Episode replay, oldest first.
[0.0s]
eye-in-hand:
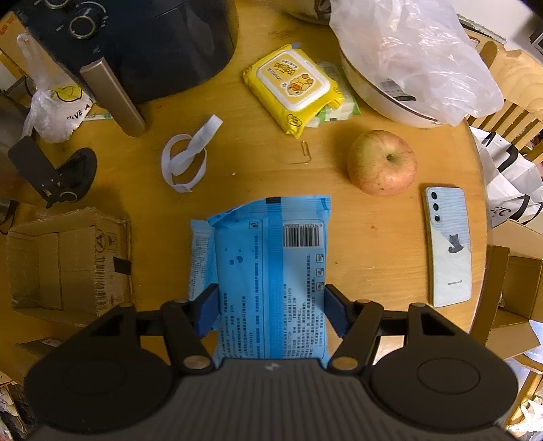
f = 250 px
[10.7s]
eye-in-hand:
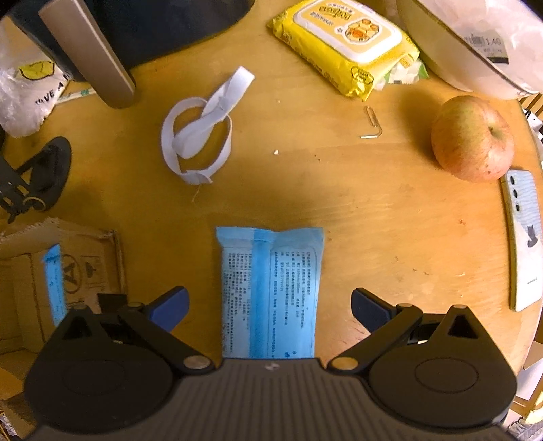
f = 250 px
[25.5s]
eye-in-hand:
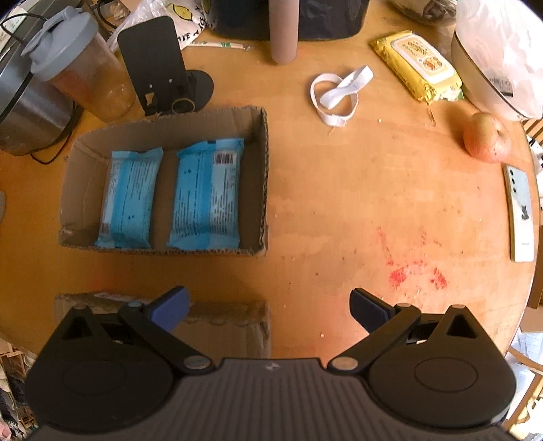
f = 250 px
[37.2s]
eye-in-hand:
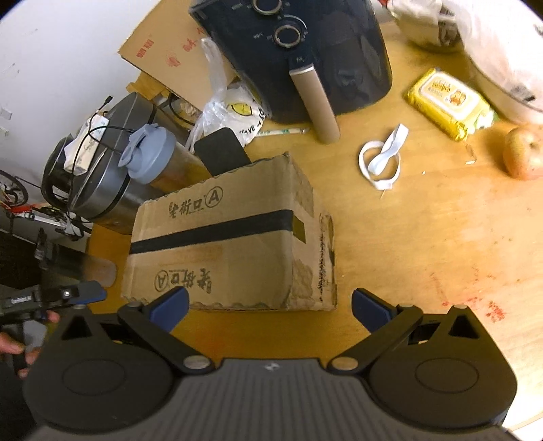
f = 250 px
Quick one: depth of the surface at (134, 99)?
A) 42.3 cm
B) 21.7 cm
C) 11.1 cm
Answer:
A) 42.3 cm
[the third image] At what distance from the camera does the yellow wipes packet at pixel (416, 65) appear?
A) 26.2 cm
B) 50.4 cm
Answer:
A) 26.2 cm
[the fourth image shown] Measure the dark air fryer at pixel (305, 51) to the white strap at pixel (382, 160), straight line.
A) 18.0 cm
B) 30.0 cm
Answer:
A) 18.0 cm
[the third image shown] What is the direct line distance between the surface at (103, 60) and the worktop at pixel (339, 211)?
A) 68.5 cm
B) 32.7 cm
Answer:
B) 32.7 cm
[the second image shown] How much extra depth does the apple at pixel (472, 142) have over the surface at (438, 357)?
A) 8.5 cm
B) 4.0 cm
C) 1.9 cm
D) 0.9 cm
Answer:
A) 8.5 cm
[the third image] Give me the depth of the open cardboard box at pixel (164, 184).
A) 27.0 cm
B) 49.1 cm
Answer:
A) 27.0 cm
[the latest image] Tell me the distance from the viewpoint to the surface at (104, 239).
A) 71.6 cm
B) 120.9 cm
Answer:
A) 71.6 cm
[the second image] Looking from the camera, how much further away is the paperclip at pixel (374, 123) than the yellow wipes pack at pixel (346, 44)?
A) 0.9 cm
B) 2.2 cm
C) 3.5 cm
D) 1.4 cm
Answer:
C) 3.5 cm
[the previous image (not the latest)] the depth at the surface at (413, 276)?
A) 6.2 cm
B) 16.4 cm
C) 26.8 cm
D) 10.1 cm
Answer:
C) 26.8 cm
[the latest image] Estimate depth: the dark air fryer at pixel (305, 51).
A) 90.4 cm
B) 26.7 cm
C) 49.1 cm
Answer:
B) 26.7 cm
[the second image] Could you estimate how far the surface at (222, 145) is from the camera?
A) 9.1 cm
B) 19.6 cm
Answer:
B) 19.6 cm
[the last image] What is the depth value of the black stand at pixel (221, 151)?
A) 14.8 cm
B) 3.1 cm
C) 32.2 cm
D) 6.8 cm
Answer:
C) 32.2 cm
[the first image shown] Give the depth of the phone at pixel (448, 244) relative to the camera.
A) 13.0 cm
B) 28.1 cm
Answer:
B) 28.1 cm
